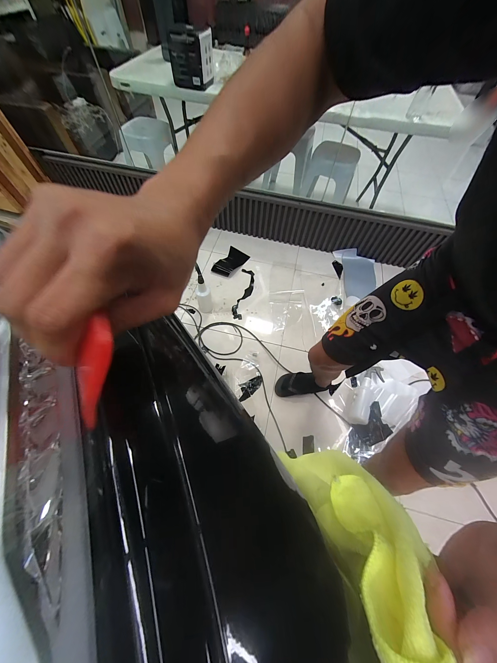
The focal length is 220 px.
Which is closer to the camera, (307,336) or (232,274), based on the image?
(307,336)

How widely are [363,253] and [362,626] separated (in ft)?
5.746

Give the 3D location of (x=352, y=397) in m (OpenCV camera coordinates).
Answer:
(0.513, 0.331, 1.077)

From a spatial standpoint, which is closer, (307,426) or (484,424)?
(484,424)

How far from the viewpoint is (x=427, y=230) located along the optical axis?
4.278 ft

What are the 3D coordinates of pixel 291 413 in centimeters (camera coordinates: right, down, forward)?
(21.0, 40.1, 105.6)

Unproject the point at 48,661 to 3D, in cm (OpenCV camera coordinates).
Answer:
(-7.3, 12.2, 8.0)

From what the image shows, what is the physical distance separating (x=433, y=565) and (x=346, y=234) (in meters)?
1.643

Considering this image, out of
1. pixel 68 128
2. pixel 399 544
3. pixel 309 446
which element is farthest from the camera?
pixel 68 128

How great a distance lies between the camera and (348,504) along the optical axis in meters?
0.224

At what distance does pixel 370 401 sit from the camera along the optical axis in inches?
41.92

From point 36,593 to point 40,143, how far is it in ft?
7.651

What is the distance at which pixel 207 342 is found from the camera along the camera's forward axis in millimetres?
1206

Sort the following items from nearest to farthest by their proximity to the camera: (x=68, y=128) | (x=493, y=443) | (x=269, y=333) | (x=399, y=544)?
(x=399, y=544)
(x=493, y=443)
(x=269, y=333)
(x=68, y=128)

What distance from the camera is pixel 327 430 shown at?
3.305 ft

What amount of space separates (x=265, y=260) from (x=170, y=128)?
1105mm

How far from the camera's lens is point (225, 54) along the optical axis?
3.935 ft

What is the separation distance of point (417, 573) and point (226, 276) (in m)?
1.461

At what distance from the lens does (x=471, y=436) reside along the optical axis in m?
0.390

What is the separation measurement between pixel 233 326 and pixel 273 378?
14.81 inches

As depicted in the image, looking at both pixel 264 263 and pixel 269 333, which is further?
pixel 264 263

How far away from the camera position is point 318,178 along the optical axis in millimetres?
1542

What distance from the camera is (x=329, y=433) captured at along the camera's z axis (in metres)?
1.002
